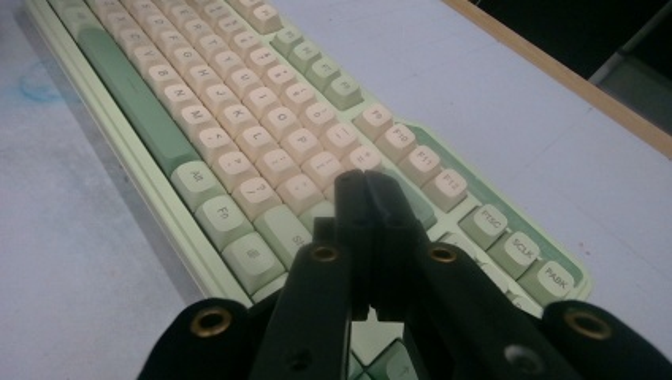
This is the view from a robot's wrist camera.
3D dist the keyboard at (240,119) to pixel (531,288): 17 cm
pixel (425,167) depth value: 18 cm
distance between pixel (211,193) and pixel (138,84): 8 cm
